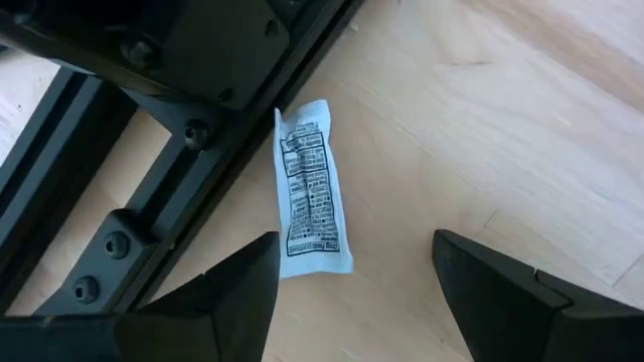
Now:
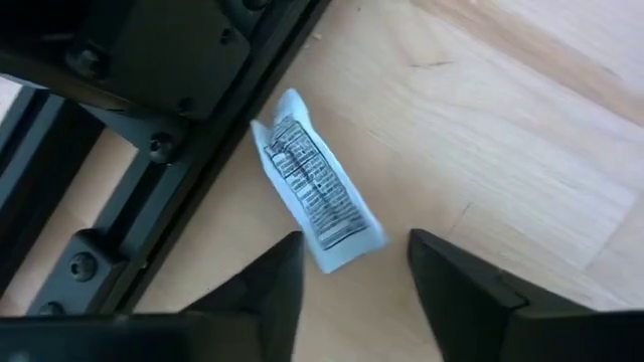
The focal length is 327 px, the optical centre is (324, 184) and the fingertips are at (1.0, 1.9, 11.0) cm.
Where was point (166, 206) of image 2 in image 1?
[197, 191]
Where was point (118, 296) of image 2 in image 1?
[147, 274]
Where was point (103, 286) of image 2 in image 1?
[135, 264]
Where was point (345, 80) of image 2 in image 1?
[379, 74]
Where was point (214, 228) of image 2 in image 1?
[241, 213]
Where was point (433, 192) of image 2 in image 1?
[461, 194]
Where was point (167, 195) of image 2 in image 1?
[199, 181]
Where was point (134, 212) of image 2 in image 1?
[168, 198]
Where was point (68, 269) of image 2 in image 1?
[104, 247]
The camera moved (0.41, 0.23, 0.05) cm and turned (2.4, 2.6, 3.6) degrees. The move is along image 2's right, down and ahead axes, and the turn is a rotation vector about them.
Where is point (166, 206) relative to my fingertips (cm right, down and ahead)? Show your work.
Match in image 1: (197, 191)
Lens distortion: small
Corrected for the turn = (197, 191) rotated by (-2.4, -2.6, -3.6) degrees = (180, 214)
Disparity in x = 180 - 166 = 14 px
Pixels from centre = 180 - 324 = -144 px
Depth = (focal length × move right - pixels from centre × move ahead) / disparity = (327 × 0.41 - (-144) × 0.05) / 14 = (134.07 - (-7.2)) / 14 = 141.27 / 14 = 10.1 cm
Right of the camera = (x - centre x) × depth / focal length = (166 - 324) × 10.1 / 327 = -4.9 cm
Down from the camera = (y - centre y) × depth / focal length = (206 - 184) × 10.1 / 327 = 0.7 cm
From the fingertips = (right, down, depth) - fingertips = (-4.9, 0.7, 10.1) - (1.0, 1.9, 11.0) = (-5.9, -1.2, -0.9) cm
Between the fingers? no
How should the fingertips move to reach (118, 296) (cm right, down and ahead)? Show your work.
Match in image 1: (147, 274)
Lens distortion: small, but the point shifts too little to triangulate reliably
Depth by eye ≈ 10.9 cm
Right of the camera = (x - centre x) × depth / focal length = (118 - 324) × 10.9 / 327 = -6.9 cm
Down from the camera = (y - centre y) × depth / focal length = (296 - 184) × 10.9 / 327 = 3.7 cm
From the fingertips = (right, down, depth) - fingertips = (-6.9, 3.7, 10.9) - (1.0, 1.9, 11.0) = (-7.9, 1.8, -0.1) cm
Between the fingers? no
